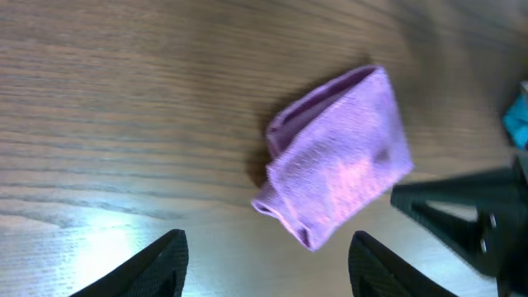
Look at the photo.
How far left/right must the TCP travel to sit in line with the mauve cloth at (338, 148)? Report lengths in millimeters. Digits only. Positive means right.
+66
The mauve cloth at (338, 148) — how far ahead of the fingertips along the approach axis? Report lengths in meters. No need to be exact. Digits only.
0.15
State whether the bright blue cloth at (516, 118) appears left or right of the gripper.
right
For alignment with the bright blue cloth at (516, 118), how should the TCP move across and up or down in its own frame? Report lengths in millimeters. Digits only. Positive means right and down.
(+345, +52)
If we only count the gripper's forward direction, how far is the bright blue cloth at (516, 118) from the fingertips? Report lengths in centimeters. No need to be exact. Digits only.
28
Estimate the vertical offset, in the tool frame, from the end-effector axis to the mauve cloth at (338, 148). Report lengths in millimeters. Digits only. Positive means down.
+34
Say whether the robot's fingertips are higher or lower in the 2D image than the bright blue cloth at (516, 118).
lower
